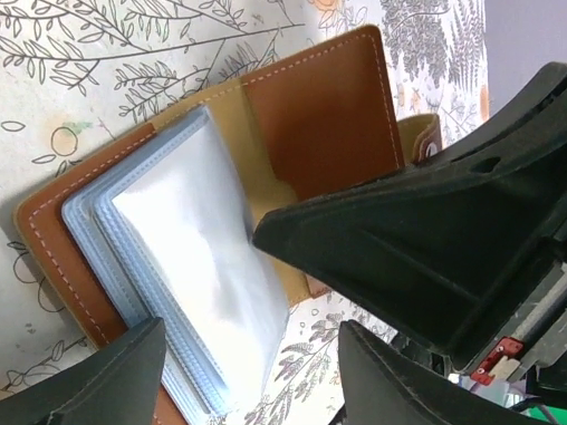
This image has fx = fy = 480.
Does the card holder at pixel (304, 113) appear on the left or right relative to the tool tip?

right

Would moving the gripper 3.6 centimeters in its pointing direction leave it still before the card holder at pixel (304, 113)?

yes

